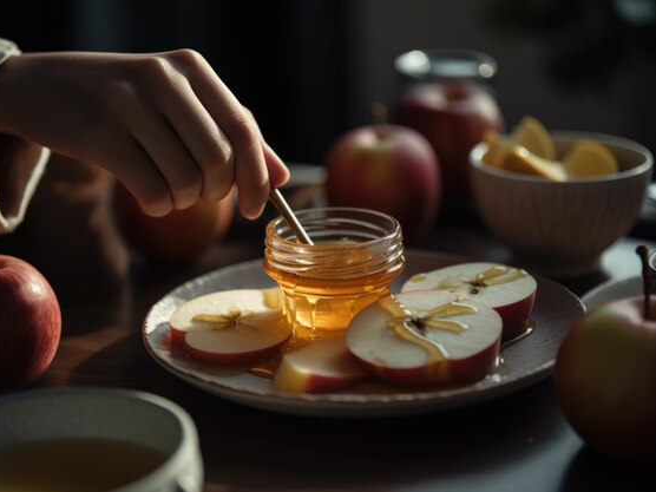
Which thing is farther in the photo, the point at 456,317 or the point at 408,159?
the point at 408,159

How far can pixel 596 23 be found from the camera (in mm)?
2048

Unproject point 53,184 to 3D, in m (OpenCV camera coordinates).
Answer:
(-0.25, -0.06, 0.94)

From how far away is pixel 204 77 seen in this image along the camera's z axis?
0.76 meters

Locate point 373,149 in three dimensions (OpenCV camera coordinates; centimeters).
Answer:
(5, -11, 113)

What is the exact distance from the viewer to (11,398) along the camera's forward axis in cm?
49

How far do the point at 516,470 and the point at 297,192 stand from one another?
1.96ft

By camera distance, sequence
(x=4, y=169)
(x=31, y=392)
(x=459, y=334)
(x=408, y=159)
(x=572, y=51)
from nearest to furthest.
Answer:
(x=31, y=392) → (x=459, y=334) → (x=4, y=169) → (x=408, y=159) → (x=572, y=51)

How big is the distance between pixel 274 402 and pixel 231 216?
1.63 feet

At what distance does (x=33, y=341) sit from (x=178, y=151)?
17 cm

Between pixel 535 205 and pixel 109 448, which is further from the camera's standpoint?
pixel 535 205

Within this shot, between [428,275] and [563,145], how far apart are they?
0.37 meters

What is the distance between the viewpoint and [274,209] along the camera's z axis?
1089 mm

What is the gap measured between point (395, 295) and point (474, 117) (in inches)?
22.0

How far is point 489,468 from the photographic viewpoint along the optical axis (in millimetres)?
595

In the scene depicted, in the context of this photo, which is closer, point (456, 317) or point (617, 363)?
point (617, 363)

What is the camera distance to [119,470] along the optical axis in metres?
0.49

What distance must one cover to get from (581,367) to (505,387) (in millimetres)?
61

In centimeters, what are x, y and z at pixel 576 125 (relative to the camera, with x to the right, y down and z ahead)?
(54, -26, 222)

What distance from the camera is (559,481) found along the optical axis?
58 centimetres

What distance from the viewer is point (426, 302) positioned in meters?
0.72

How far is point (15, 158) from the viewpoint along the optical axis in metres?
0.88

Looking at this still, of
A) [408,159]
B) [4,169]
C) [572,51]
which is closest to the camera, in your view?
[4,169]
